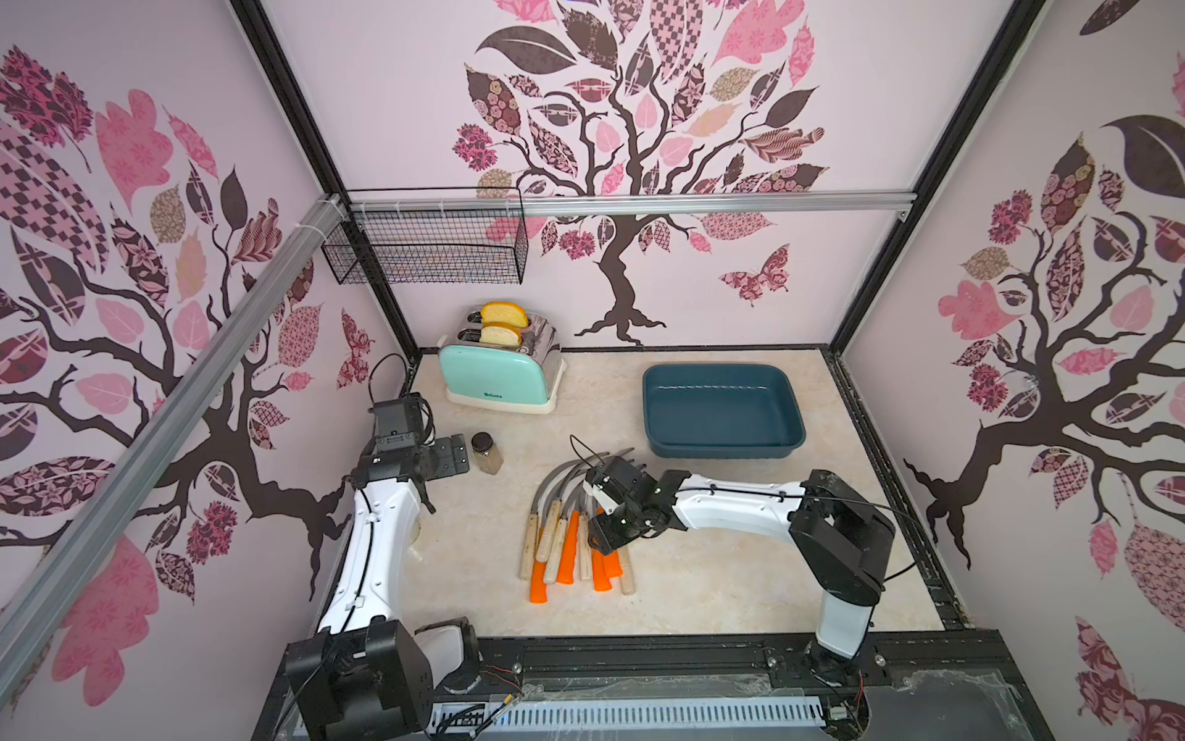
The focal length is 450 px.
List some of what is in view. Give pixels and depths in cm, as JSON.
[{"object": "yellow bread slice", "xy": [505, 313], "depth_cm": 102.7}, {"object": "pale bread slice", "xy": [492, 334], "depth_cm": 99.6}, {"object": "black wire basket", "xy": [370, 248], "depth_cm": 99.4}, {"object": "black lid spice jar", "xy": [490, 461], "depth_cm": 95.7}, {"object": "orange handle sickle", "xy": [539, 583], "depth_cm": 83.1}]
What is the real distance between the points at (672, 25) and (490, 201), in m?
0.455
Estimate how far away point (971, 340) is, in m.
0.829
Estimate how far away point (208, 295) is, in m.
0.636
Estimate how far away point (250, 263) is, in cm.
71.7
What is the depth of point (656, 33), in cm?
73.8
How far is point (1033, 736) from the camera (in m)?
0.695
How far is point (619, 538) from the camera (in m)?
0.778
